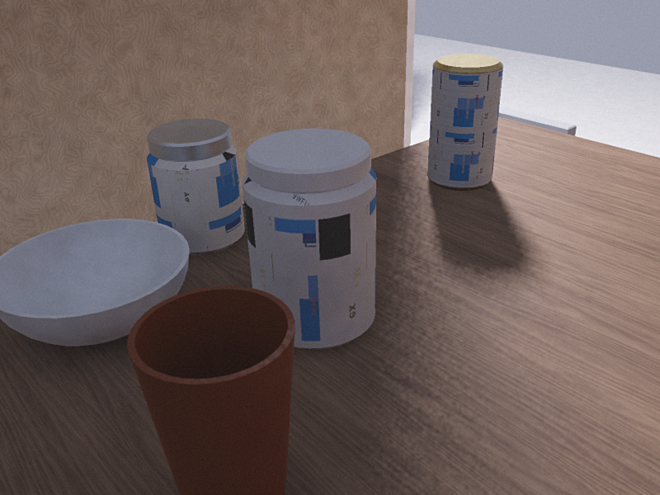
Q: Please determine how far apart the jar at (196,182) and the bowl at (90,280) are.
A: 0.110 m
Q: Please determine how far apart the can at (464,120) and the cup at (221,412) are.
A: 0.435 m
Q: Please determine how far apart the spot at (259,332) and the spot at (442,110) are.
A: 0.382 m
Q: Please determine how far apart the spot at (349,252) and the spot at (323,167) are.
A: 0.057 m
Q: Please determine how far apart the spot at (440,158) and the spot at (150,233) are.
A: 0.294 m
